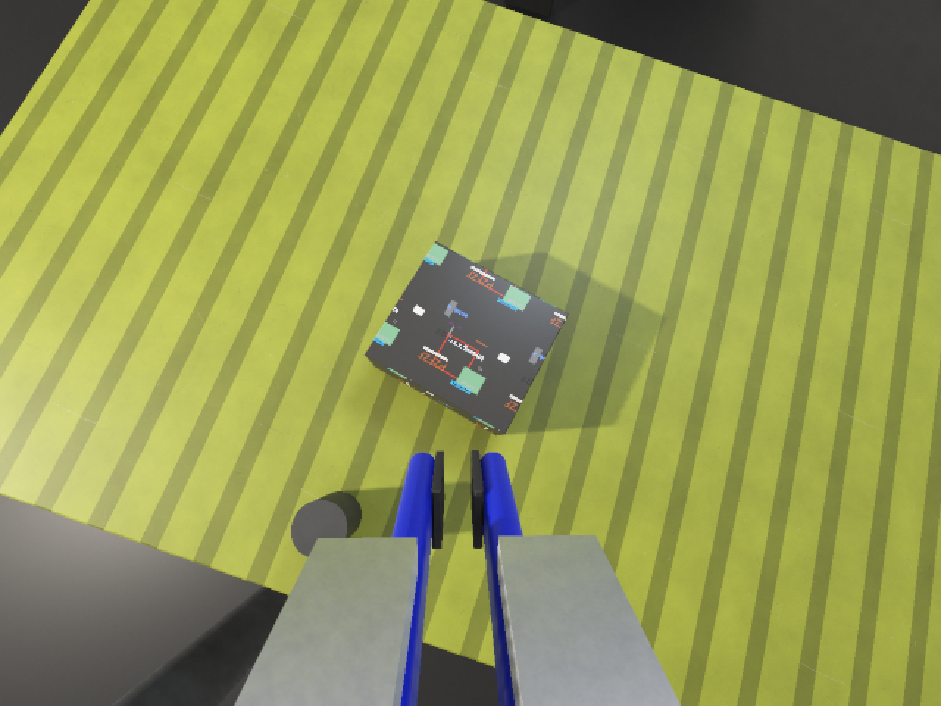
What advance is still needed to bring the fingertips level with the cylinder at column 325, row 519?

18 centimeters

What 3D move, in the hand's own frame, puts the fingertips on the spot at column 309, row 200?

left by 15 centimeters; up by 12 centimeters; forward by 36 centimeters

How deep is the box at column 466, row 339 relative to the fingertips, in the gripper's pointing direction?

24 centimeters

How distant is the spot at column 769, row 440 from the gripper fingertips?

42 centimeters

